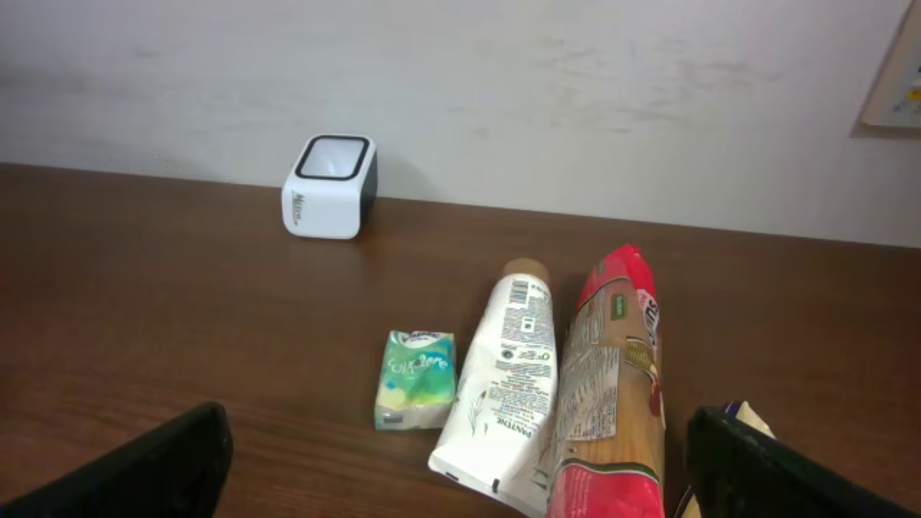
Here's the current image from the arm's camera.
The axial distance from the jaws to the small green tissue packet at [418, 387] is 16 cm.
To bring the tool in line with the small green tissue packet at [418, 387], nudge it left.
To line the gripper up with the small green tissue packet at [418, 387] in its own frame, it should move 3 cm to the left and 13 cm down.
